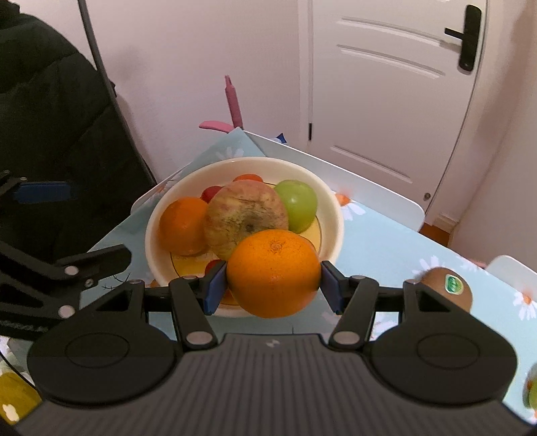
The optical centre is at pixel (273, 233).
**Express the location of the green apple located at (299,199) relative to the camera as a 3D vector in inches, with the axes being x right, y down, z forward.**
(1.1, -0.3, 9.4)

**In inches, what is the displacement from the camera's optical center to the green sticker? Use the axes x right, y down, z forward.**
(6.3, 2.8, 6.7)

